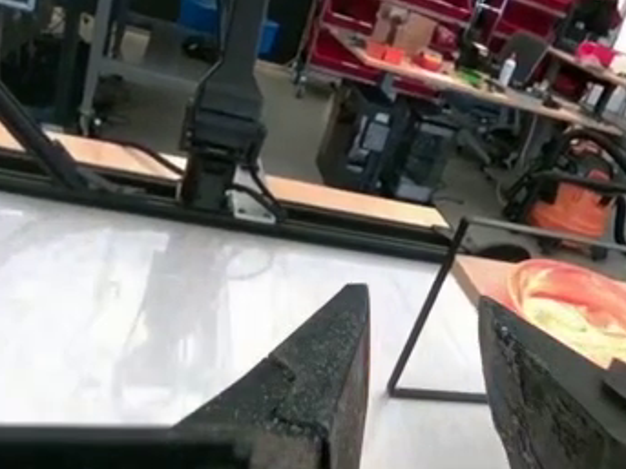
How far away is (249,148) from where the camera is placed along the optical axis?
2.146 feet

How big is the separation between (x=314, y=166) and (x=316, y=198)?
232.7 centimetres

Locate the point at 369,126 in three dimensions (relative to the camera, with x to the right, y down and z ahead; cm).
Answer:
(28.0, -52.7, 284.6)

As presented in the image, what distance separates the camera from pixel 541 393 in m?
0.075

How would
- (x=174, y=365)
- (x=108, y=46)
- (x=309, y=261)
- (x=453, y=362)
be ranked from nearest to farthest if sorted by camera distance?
(x=174, y=365)
(x=453, y=362)
(x=309, y=261)
(x=108, y=46)

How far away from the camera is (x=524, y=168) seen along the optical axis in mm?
3461

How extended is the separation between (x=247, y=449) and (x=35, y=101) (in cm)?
287.0

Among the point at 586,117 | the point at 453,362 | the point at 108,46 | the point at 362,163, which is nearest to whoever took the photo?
the point at 453,362

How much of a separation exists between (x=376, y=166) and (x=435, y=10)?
5.219 feet

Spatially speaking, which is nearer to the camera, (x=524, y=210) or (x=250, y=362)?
(x=250, y=362)

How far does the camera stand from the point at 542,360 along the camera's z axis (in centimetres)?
7.4

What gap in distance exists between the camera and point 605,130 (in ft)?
10.365

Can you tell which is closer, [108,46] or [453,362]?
[453,362]

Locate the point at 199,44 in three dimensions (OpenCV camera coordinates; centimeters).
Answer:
(-60.5, -102.5, 317.6)

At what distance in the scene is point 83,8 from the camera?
8.095ft

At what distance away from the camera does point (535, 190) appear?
3145 mm

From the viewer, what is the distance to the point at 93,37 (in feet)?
8.185

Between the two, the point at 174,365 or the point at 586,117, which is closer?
the point at 174,365

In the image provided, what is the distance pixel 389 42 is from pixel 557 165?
1.132m

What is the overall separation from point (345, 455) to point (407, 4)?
406.2 centimetres

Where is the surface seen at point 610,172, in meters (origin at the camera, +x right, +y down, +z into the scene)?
(1.672, -0.348, 3.171)

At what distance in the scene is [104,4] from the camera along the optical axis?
7.964 ft

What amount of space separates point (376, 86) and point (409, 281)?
8.347ft
